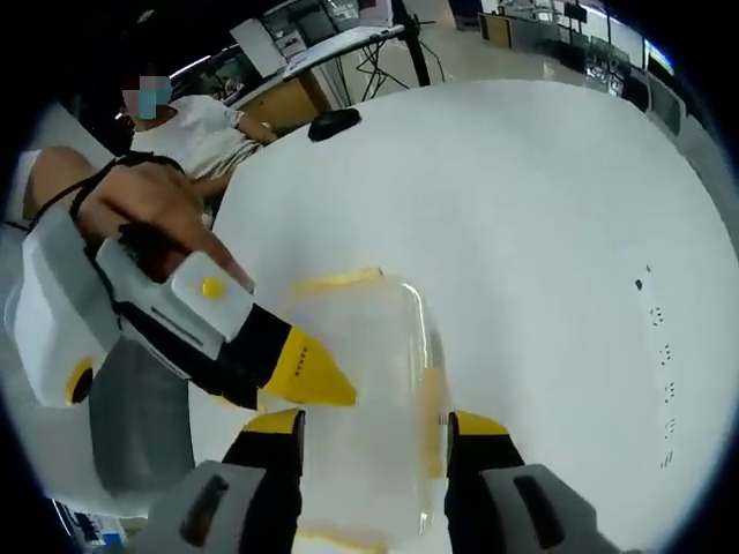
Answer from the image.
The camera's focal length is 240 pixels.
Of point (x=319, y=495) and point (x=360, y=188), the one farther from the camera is point (x=360, y=188).
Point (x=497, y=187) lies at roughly 22.5 cm from the camera.
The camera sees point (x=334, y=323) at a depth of 22.9 cm.
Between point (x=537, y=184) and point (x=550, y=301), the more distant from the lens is point (x=537, y=184).
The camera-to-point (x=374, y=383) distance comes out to 19.6 cm.
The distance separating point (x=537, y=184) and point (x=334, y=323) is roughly 27.5 cm.
